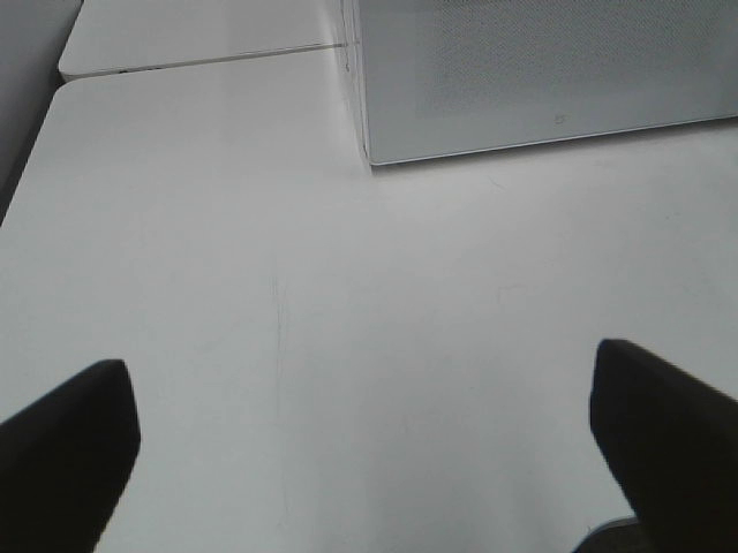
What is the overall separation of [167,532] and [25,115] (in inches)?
21.41

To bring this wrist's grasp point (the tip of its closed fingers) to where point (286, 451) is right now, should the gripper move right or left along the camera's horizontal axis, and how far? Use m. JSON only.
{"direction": "left", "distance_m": 0.053}

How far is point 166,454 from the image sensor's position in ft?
1.253

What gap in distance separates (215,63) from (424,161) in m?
0.321

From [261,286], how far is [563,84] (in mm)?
310

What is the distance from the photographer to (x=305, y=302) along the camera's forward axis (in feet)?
1.496

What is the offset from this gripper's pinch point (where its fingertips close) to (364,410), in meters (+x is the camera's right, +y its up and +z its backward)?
(-0.001, -0.078, -0.271)

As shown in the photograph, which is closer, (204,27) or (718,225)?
(718,225)

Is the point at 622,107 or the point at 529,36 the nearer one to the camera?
the point at 529,36

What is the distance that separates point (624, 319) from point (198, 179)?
1.320ft

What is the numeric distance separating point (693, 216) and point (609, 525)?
278 millimetres

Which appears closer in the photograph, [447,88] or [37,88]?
[447,88]

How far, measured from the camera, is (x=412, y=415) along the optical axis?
38.7 cm

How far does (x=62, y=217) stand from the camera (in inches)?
21.37

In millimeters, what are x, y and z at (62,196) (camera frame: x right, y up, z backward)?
(-298, 54, -563)

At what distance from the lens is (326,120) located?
61.3cm

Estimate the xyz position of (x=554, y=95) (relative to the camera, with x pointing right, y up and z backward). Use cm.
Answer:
(16.4, 13.7, -50.0)

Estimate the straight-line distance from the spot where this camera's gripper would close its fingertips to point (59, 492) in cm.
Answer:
5.7

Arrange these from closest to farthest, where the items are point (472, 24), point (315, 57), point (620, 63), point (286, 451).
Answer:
point (286, 451) < point (472, 24) < point (620, 63) < point (315, 57)

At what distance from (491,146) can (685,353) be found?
241 mm

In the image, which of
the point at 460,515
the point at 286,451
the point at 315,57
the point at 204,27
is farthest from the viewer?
the point at 204,27

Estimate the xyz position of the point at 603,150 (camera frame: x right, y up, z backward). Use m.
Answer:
(0.226, 0.097, -0.548)

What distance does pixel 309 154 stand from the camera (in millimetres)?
577

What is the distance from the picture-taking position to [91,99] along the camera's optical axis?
2.206 feet

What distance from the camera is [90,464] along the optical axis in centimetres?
10.2

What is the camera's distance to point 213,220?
52.5 centimetres

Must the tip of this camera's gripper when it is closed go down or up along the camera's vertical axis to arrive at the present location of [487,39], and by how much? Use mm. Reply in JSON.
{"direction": "up", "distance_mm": 198}
